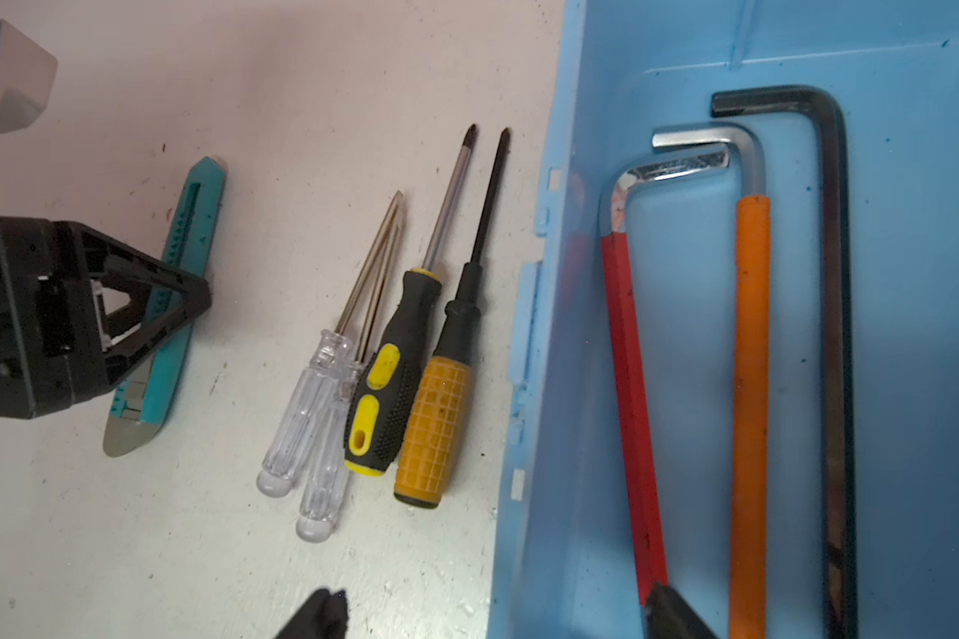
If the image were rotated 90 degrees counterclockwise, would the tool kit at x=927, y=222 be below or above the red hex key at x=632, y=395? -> above
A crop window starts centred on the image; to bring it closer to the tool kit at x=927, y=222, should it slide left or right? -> right
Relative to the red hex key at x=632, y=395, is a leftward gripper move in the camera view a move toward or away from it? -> away from
